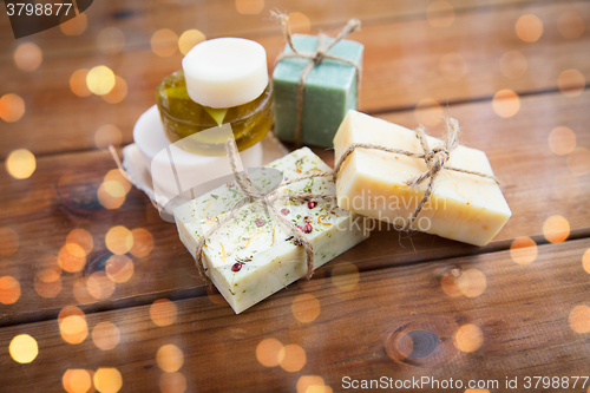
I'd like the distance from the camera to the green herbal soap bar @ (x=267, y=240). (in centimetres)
Approx. 27.3 cm
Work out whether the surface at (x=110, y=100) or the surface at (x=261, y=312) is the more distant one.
The surface at (x=110, y=100)
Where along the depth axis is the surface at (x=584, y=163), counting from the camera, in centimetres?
Approx. 34.3 cm
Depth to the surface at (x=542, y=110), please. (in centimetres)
Approx. 37.7 cm
